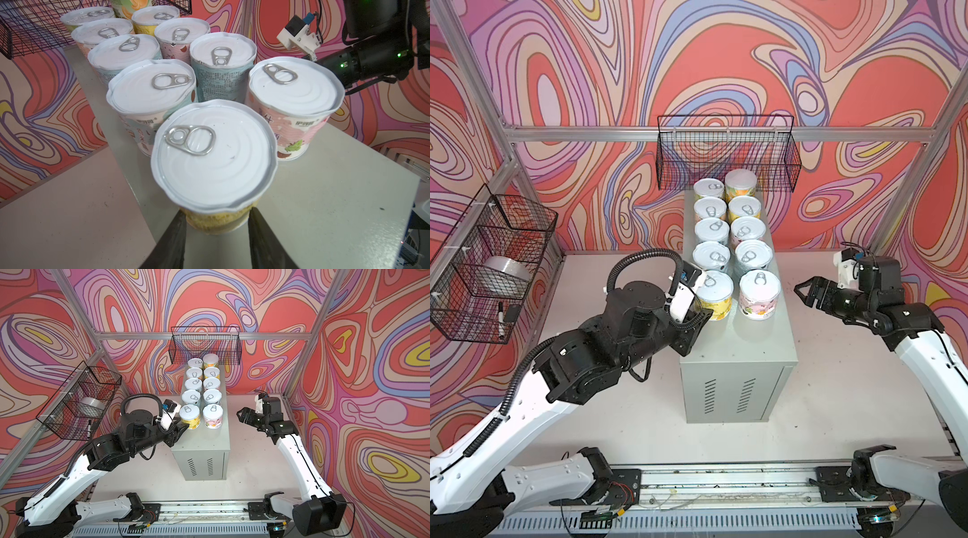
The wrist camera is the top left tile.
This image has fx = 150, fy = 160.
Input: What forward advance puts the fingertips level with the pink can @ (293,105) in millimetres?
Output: Around 48 millimeters
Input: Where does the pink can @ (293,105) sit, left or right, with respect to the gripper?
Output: Right
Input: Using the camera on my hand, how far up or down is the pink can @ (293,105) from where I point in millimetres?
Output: Up by 54 millimeters
